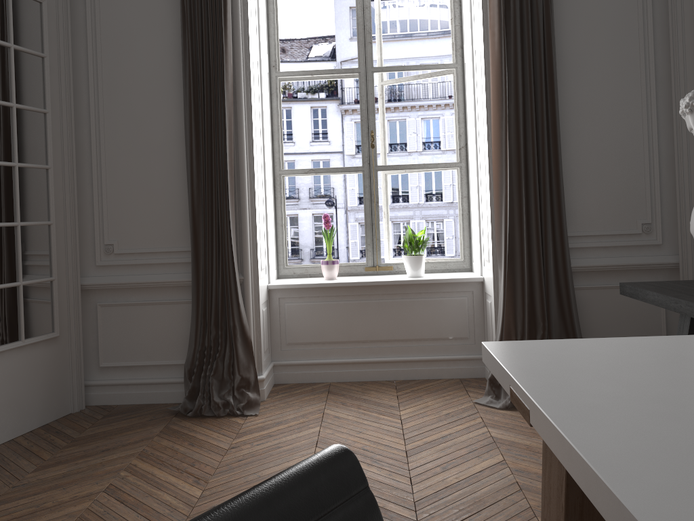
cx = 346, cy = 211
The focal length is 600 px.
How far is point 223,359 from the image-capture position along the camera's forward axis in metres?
3.69

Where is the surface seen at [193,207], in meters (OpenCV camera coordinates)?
(-0.95, -0.02, 3.70)

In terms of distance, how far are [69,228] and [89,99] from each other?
0.84m

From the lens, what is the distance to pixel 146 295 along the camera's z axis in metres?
3.84

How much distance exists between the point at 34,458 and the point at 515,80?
10.9ft

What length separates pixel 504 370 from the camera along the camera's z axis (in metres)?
1.51

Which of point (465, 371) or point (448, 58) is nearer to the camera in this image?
point (465, 371)

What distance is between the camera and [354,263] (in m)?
4.60

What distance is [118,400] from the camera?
3813 mm

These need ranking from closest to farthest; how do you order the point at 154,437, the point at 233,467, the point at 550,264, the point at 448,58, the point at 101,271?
the point at 233,467
the point at 154,437
the point at 550,264
the point at 101,271
the point at 448,58

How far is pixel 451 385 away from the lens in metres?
3.94

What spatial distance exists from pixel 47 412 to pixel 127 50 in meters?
2.26

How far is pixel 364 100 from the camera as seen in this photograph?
175 inches

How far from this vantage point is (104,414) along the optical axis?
3639mm

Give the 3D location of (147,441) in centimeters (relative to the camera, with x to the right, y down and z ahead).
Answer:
(-105, 121, 316)

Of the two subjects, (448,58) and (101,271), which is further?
(448,58)

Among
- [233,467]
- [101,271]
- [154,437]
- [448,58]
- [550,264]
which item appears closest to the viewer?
[233,467]

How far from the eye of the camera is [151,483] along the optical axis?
265 cm

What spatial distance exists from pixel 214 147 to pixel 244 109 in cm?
31

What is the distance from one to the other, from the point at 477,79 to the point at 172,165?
6.83 feet

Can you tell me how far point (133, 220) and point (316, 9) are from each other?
4.43 m

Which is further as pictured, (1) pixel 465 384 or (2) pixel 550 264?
(1) pixel 465 384

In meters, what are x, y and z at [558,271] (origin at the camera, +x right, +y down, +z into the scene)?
(1.29, 0.36, 3.64)
